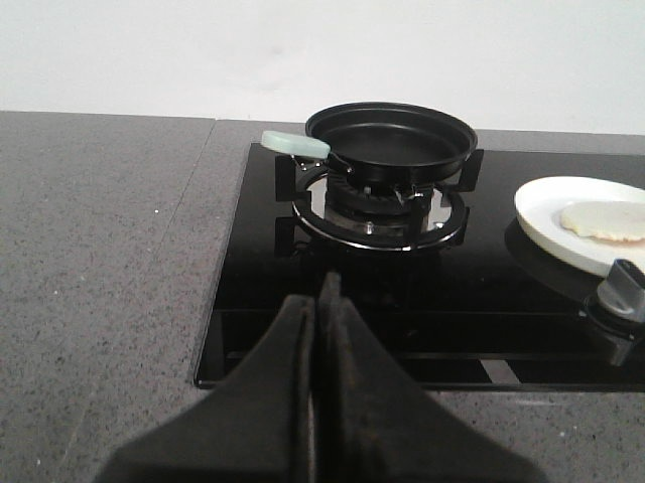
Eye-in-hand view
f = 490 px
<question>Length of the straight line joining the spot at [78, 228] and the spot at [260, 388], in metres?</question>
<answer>approximately 0.445 m</answer>
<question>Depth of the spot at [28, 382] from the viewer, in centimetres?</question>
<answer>approximately 30.9 cm</answer>
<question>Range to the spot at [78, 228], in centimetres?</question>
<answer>approximately 46.4 cm</answer>
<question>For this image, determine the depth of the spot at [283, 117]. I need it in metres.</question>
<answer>approximately 0.750 m</answer>
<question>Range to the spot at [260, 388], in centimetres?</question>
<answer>approximately 7.7 cm</answer>
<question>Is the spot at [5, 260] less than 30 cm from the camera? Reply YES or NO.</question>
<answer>NO</answer>
